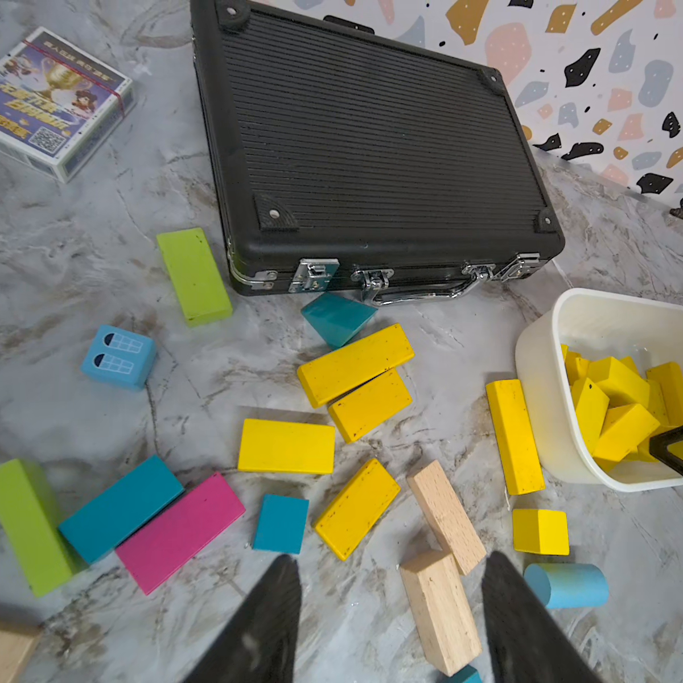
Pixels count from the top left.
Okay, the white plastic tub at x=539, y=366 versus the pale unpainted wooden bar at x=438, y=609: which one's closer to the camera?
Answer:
the pale unpainted wooden bar
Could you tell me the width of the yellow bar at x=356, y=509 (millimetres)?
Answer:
31 millimetres
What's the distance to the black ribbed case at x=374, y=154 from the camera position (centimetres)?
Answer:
29.4 centimetres
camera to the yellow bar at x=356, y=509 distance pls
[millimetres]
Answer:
256 millimetres
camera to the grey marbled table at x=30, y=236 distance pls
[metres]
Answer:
0.240 metres
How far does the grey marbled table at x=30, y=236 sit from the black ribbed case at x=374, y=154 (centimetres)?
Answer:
23.2 centimetres
